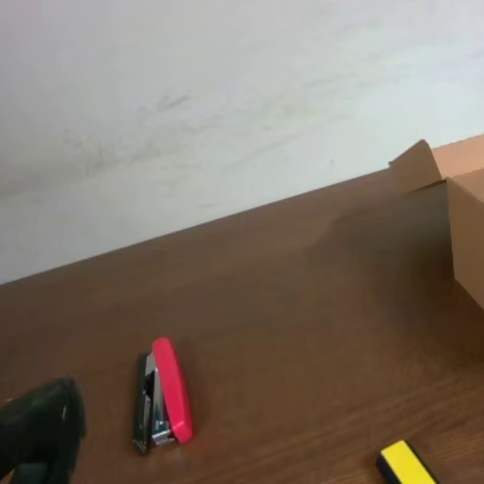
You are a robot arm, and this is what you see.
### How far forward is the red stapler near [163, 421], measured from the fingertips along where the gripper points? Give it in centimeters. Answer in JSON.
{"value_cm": 15.1}

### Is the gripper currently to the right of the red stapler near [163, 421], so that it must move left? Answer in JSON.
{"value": true}

